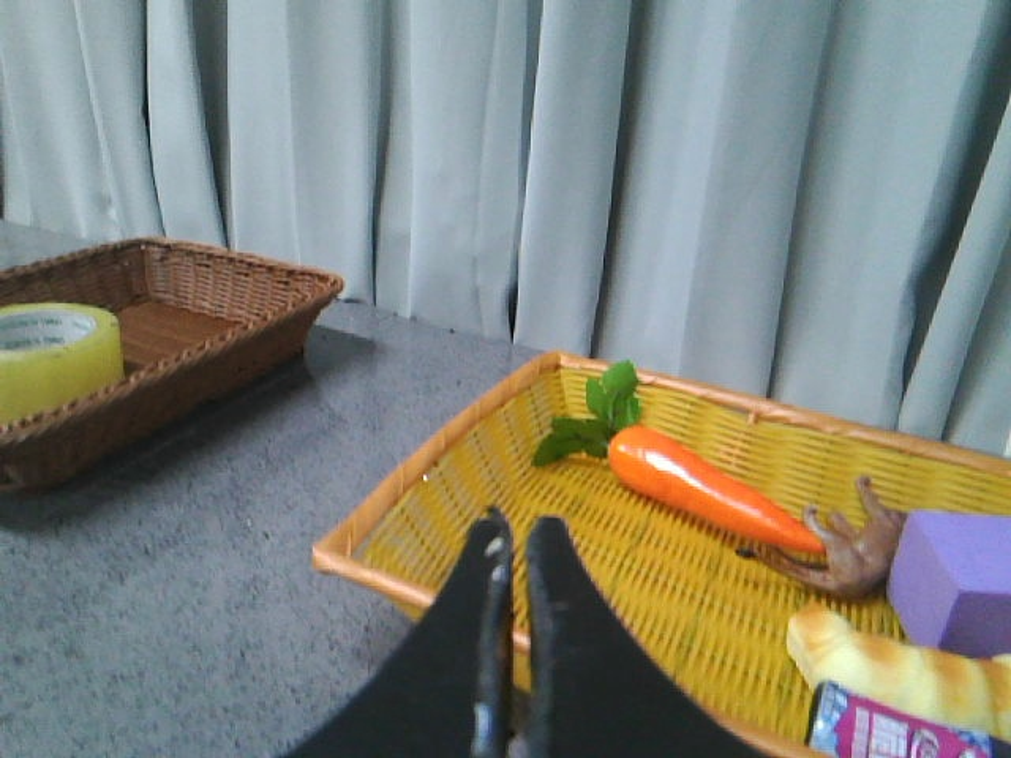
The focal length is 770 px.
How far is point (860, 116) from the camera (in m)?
0.59
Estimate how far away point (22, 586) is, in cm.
40.2
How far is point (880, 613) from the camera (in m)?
0.42
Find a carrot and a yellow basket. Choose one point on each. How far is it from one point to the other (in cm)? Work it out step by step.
Carrot: pixel (695, 488), depth ≈ 46.9 cm
Yellow basket: pixel (582, 502), depth ≈ 49.8 cm
Offset in the image plane ≈ 6.8 cm
Depth offset = 49.8 - 46.9 = 2.9 cm
Distance = sqrt(offset in the image plane^2 + depth offset^2) = sqrt(6.8^2 + 2.9^2) = 7.4 cm
